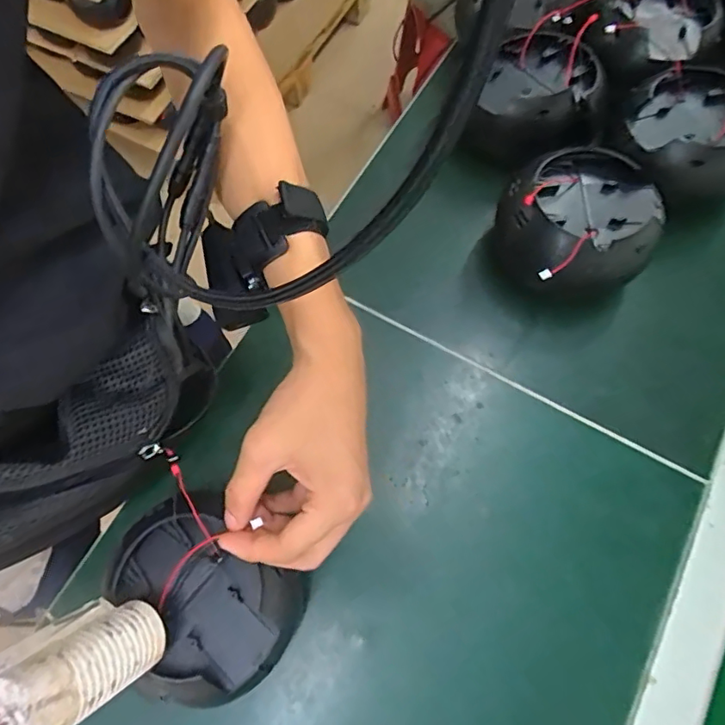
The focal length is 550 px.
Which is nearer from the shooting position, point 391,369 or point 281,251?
point 281,251

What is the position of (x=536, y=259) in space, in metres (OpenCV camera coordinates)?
(0.145, -0.088, 0.474)

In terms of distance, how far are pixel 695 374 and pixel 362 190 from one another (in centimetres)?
40.9

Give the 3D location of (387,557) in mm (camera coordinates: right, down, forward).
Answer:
(18, 150, 446)

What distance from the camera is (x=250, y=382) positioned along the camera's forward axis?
0.507 m

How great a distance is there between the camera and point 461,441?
0.477 meters

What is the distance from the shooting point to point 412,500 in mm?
462

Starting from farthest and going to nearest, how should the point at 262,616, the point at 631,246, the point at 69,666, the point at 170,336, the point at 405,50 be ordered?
the point at 405,50 > the point at 631,246 > the point at 262,616 > the point at 170,336 > the point at 69,666

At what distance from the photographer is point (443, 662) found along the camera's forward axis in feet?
1.386

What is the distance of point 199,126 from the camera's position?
0.296 metres

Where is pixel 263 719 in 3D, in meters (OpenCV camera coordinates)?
(-0.072, 0.254, 0.413)

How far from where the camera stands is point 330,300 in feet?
1.075

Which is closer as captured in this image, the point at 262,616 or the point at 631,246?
the point at 262,616

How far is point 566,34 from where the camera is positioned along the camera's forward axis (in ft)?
1.749

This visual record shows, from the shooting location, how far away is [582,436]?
48.0 cm

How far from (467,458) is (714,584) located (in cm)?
19.5

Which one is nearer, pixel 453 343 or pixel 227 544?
pixel 227 544

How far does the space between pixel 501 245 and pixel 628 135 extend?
0.155 meters

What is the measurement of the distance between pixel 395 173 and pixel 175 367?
0.427m

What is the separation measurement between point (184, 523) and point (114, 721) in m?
0.170

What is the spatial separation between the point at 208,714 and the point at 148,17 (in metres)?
0.483

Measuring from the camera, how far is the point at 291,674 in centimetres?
41.5

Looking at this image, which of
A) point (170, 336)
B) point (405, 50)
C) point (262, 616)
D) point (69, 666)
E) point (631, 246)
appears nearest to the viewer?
point (69, 666)
